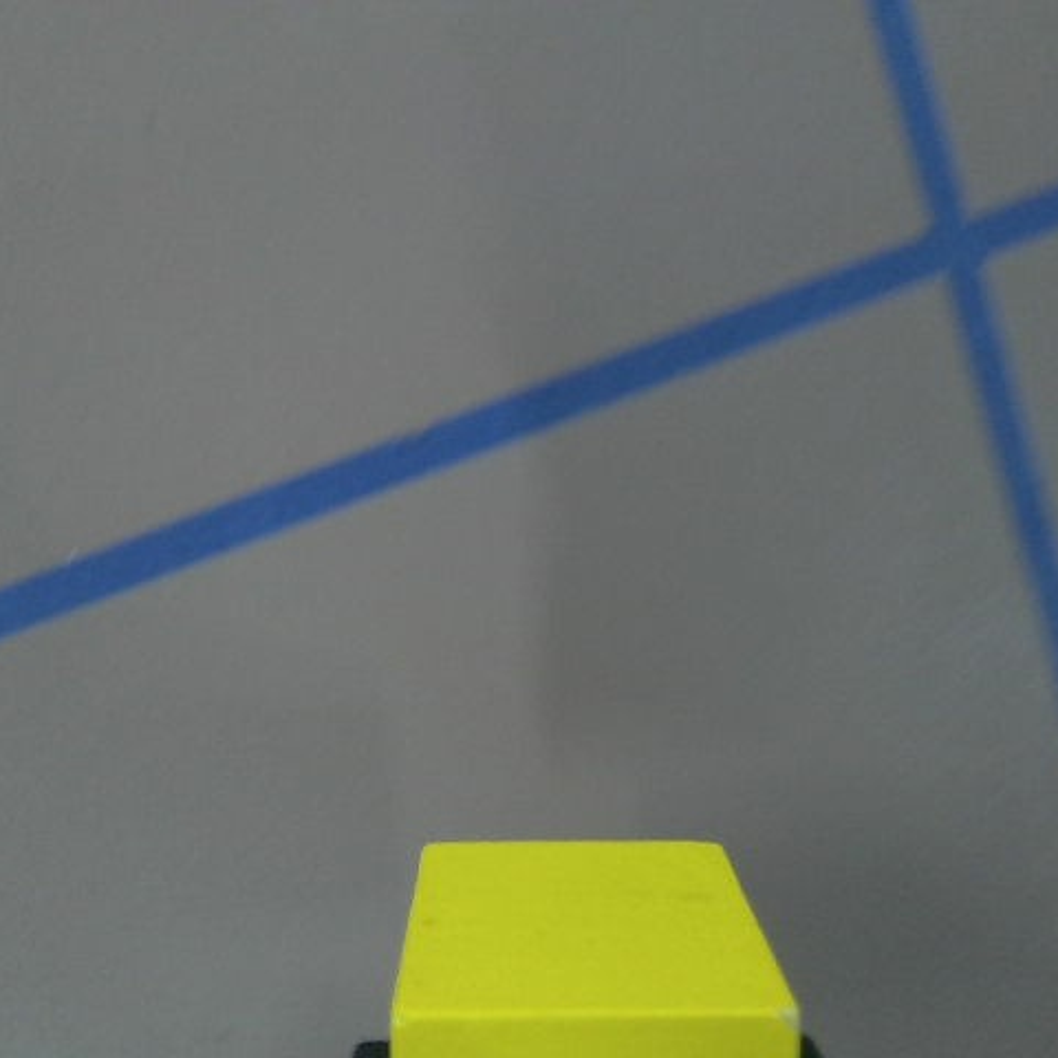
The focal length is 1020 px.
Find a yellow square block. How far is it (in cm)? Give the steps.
Location: (547, 948)
Edge pixels: (404, 949), (768, 949)
Apparent span = 768 - 404 = 364 px
Real span ≈ 5.1 cm
Distance from the camera = focal length × real span / apparent span = 1020 × 5.1 / 364 = 14.3 cm
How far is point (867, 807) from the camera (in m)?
0.253
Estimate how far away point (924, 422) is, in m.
0.248
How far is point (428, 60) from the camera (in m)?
0.224
